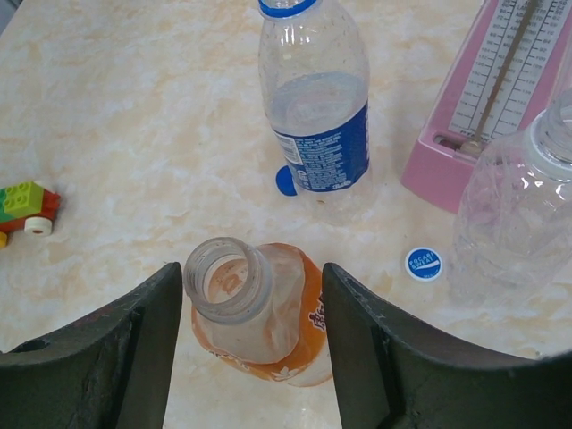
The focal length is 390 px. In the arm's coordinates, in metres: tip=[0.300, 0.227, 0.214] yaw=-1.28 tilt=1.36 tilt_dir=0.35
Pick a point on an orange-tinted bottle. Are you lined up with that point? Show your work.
Orange-tinted bottle: at (250, 285)
Going straight down, the gripper lands at: (252, 270)
Offset right in the image ~ 0.003 m
Offset up in the image ~ -0.010 m
Image right, in the arm's axes = (cos(yaw), sin(yaw)) = (cos(-1.28), sin(-1.28)) = (0.287, -0.958)
Image up, in the arm's axes = (-sin(yaw), cos(yaw)) = (0.958, 0.287)
Move = offset right * image right + offset up * image up = 0.003 * (0.287, -0.958) + (-0.010) * (0.958, 0.287) = (-0.009, -0.006) m
Goal = tip + move = (0.300, 0.227) + (-0.009, -0.006) = (0.291, 0.221) m
Distance to move = sqrt((-0.009)**2 + (-0.006)**2) = 0.011 m
Lined up (within 0.02 m)? 0.011 < 0.02, so yes
